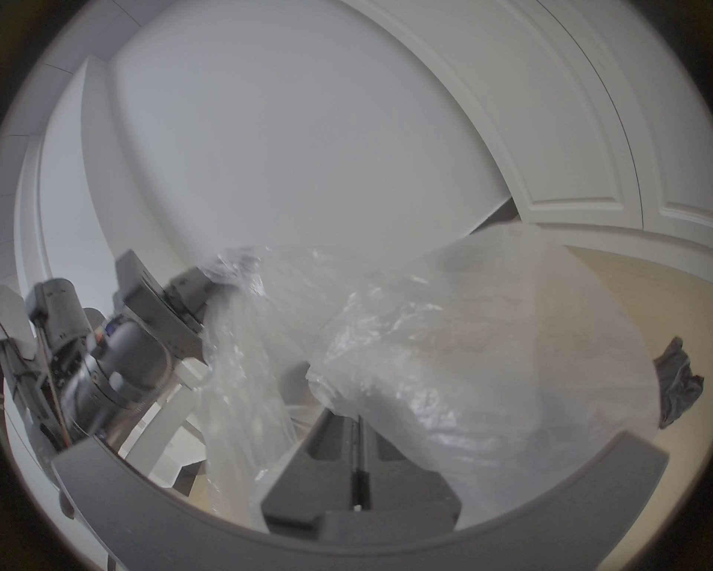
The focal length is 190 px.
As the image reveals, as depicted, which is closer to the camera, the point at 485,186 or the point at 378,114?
the point at 378,114

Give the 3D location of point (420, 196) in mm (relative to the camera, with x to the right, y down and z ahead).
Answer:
(237, -325, 649)

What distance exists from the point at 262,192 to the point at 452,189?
27.58 inches

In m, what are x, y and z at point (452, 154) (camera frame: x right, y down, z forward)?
(0.379, -0.516, 0.618)

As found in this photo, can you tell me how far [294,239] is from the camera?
635 millimetres

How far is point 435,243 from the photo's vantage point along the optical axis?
69.9cm

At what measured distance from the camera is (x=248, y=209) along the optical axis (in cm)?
58.7

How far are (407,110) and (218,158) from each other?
0.720 m

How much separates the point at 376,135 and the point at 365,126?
52mm

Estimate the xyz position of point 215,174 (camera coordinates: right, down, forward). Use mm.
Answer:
(-502, -396, 537)

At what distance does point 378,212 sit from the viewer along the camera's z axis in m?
0.647

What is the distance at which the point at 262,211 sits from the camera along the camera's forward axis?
596mm

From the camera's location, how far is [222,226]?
1.927 feet

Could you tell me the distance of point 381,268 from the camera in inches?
27.62

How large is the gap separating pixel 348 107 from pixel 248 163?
0.402 metres

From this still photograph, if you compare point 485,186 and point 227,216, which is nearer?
point 227,216

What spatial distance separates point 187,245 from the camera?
1.900 ft

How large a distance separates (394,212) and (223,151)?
66.4 cm

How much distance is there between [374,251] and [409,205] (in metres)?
0.213

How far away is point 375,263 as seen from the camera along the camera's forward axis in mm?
691

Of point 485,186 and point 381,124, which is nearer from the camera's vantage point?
point 381,124
